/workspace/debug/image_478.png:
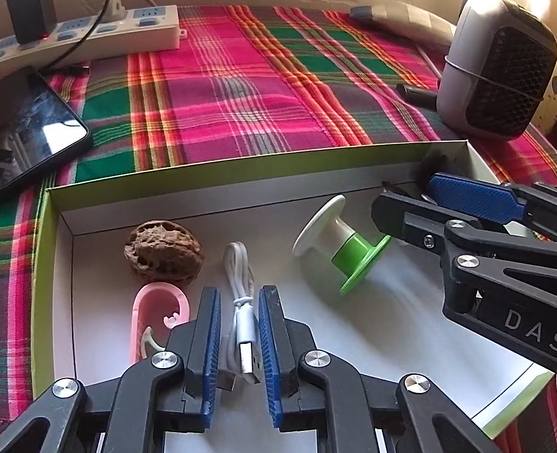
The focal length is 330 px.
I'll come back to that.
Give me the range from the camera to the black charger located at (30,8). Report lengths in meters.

Relative to the camera, the black charger located at (30,8) sits at a depth of 0.184 metres.

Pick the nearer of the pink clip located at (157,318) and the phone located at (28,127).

Measured from the camera, the closer of the pink clip located at (157,318) and the phone located at (28,127) is the pink clip.

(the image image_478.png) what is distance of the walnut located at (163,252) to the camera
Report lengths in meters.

Seen from the camera, the walnut located at (163,252) lies at a depth of 0.115 metres.

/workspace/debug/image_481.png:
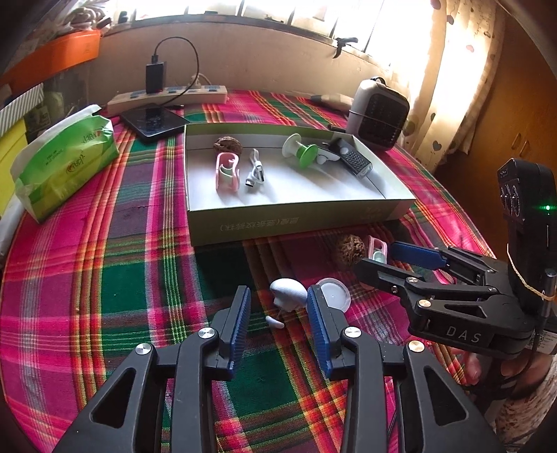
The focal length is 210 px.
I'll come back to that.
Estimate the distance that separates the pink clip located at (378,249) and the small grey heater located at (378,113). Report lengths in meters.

In the real scene, the pink clip located at (378,249) and the small grey heater located at (378,113) are separated by 0.290 metres, point to point.

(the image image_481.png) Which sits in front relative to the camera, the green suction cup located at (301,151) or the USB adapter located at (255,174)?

Measured from the camera, the closer of the green suction cup located at (301,151) and the USB adapter located at (255,174) is the USB adapter.

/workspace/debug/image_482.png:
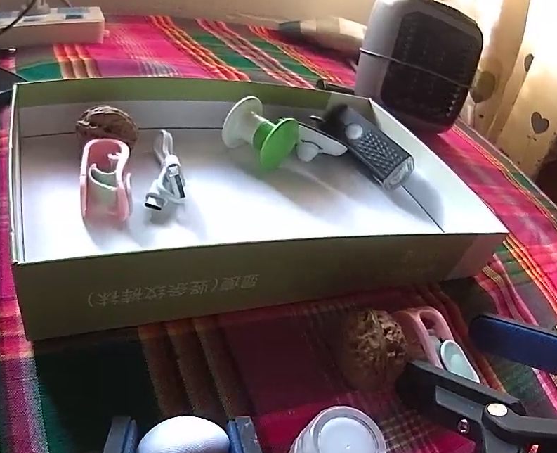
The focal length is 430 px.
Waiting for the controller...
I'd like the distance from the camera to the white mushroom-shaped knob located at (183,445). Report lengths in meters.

Judging by eye, the white mushroom-shaped knob located at (183,445) is 0.096 metres from the camera.

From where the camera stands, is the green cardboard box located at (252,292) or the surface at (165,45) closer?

In the depth comparison of the green cardboard box located at (252,292) and the surface at (165,45), the closer one is the green cardboard box located at (252,292).

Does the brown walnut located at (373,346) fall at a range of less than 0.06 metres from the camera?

no

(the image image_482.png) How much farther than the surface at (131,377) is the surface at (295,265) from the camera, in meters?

The difference in camera distance, the surface at (295,265) minus the surface at (131,377), is 0.028 metres.

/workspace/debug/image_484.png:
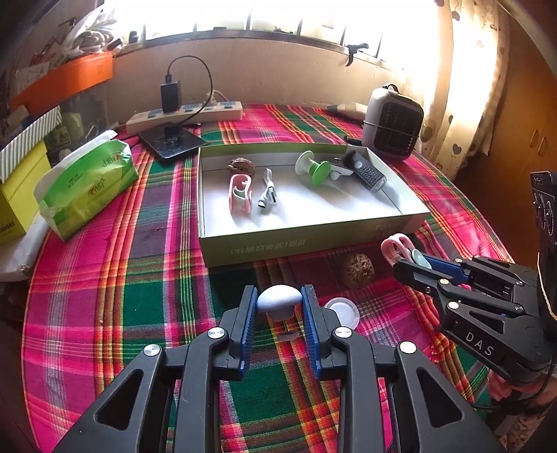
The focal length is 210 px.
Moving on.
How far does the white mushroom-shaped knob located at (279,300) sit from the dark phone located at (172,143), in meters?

distance from the dark phone located at (172,143) to the white mushroom-shaped knob located at (279,300) is roughly 0.301 metres

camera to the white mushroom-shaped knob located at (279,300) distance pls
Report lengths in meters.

In camera coordinates, the white mushroom-shaped knob located at (279,300) has a depth of 0.107 metres.

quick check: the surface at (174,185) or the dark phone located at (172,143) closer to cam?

Weighing the surface at (174,185) against the dark phone located at (172,143) for camera distance, the nearer is the surface at (174,185).

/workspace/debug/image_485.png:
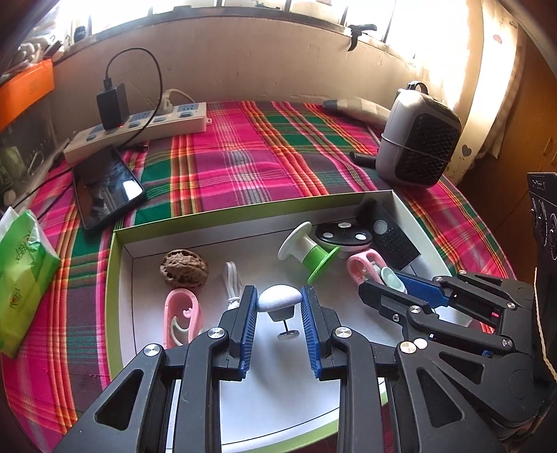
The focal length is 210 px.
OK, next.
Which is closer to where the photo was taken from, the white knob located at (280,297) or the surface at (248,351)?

In this photo, of the white knob located at (280,297) and the surface at (248,351), the one closer to the camera is the surface at (248,351).

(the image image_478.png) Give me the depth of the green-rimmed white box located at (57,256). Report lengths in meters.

The camera sees the green-rimmed white box located at (57,256) at a depth of 0.112 metres.

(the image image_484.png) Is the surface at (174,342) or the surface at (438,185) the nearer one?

Of the surface at (438,185) and the surface at (174,342), the one nearer the lens is the surface at (174,342).

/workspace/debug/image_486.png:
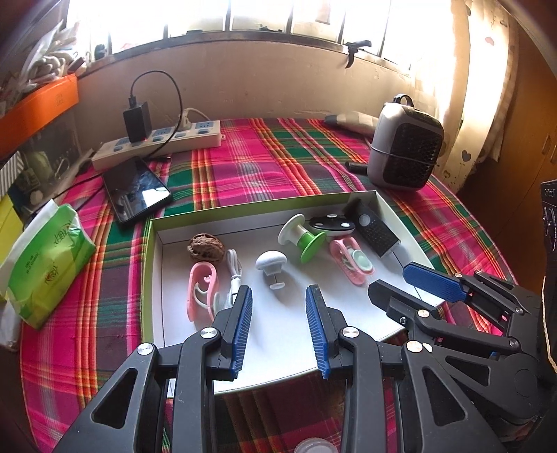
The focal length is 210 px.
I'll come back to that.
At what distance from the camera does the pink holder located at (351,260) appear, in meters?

In camera coordinates, the pink holder located at (351,260) has a depth of 0.180 metres.

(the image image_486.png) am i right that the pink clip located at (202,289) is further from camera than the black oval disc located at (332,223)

no

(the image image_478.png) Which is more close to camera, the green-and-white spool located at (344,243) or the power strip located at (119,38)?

Between the green-and-white spool located at (344,243) and the power strip located at (119,38), the one that comes first in depth is the green-and-white spool.

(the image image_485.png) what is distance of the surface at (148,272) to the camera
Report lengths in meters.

Along the camera's viewing axis, the surface at (148,272) is 0.138 metres out.

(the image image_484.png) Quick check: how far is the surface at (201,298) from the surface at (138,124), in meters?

Between the surface at (201,298) and the surface at (138,124), the distance is 0.402 metres.

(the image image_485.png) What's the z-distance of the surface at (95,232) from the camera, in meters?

The surface at (95,232) sits 0.147 metres from the camera.

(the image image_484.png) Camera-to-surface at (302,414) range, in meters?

The picture puts the surface at (302,414) at a depth of 0.102 metres.

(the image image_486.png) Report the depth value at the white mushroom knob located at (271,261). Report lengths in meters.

The white mushroom knob located at (271,261) is at a depth of 0.168 metres.

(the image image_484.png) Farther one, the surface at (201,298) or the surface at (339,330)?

Of the pair the surface at (201,298) and the surface at (339,330), the one farther out is the surface at (201,298).

